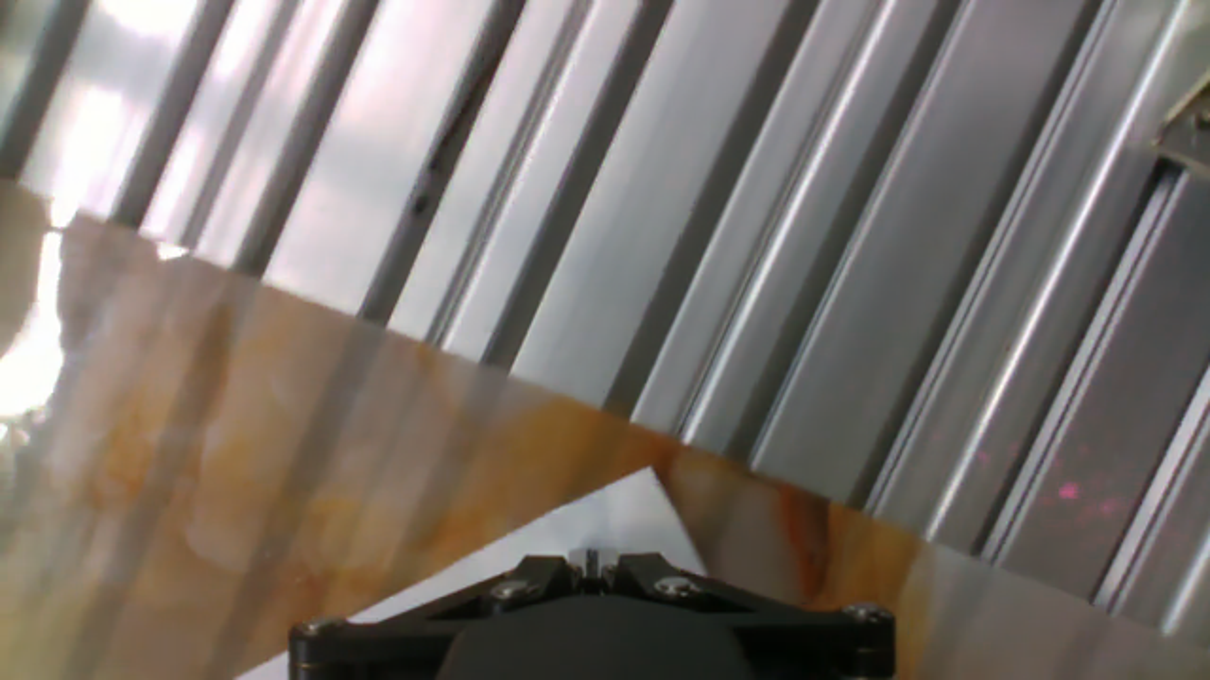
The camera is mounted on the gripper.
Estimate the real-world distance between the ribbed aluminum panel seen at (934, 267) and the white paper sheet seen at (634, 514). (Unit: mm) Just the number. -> 118
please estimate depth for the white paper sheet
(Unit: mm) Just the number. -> 261
